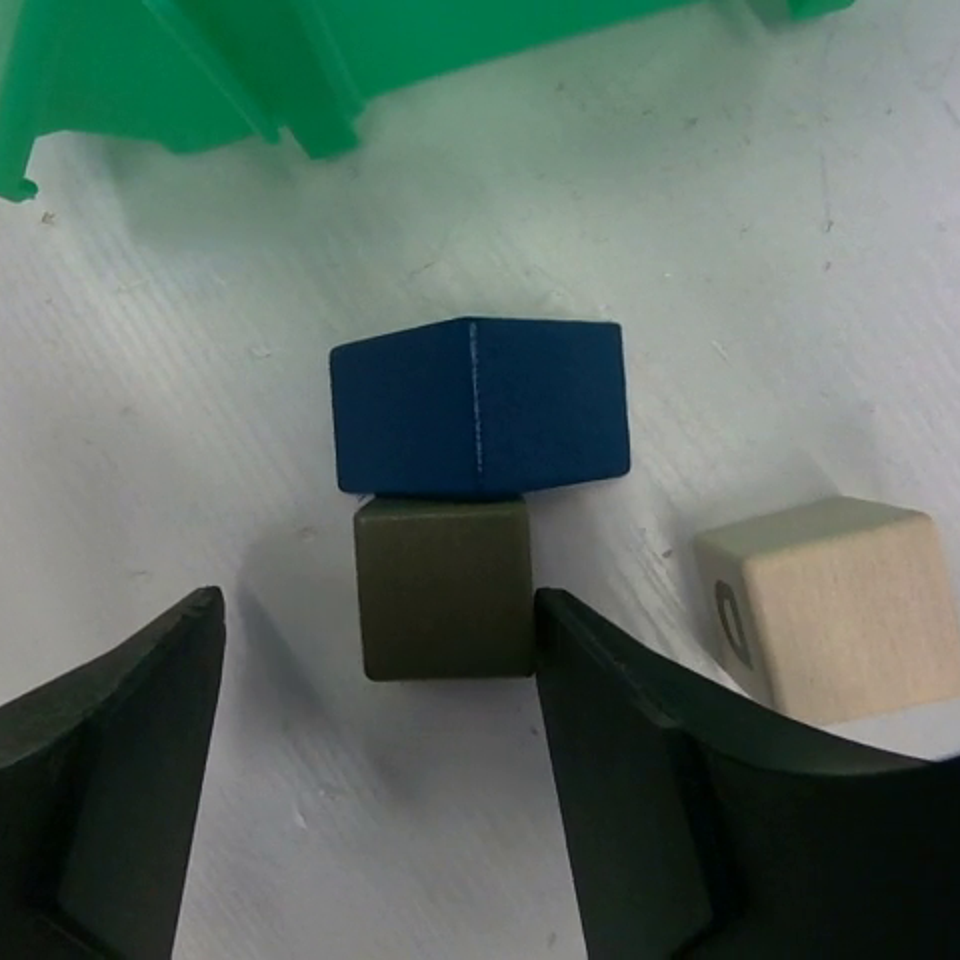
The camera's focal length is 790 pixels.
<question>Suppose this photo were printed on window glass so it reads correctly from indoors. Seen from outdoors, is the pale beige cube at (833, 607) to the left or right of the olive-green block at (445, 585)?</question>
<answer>Left</answer>
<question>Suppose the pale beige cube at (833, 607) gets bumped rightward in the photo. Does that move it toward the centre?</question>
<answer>No</answer>
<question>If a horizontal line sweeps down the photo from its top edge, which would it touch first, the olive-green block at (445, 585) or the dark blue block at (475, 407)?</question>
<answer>The dark blue block</answer>
